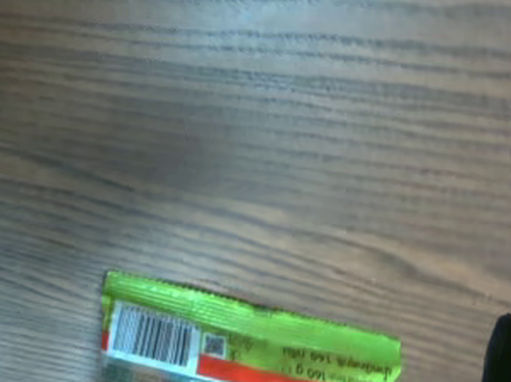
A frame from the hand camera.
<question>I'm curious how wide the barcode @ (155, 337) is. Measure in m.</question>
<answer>0.018 m.</answer>
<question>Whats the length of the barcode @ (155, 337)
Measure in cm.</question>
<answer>3.3 cm.</answer>
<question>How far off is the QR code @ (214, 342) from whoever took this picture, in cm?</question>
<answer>23.6 cm.</answer>
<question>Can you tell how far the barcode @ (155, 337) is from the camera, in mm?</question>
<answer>229 mm.</answer>
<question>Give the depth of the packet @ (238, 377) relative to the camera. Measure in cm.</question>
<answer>23.0 cm.</answer>
